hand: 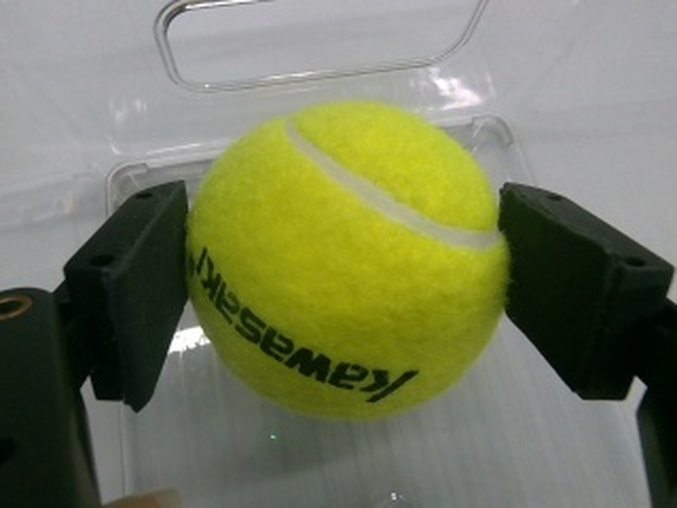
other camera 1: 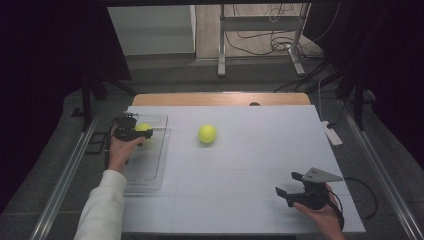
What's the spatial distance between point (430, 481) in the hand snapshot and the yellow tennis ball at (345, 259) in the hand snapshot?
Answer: 9.0 cm.
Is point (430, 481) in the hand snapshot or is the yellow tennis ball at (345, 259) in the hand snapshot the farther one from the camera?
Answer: Point (430, 481) in the hand snapshot.
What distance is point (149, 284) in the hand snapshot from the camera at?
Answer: 8.3 cm.
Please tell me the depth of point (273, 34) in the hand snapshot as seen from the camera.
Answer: 18.8 cm.
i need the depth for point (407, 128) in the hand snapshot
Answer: 9.5 cm.
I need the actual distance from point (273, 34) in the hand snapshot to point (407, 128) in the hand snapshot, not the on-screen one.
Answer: 12.0 cm.
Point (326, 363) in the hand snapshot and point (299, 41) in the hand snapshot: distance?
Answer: 15.0 cm.
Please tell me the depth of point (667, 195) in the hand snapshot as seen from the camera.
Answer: 18.0 cm.
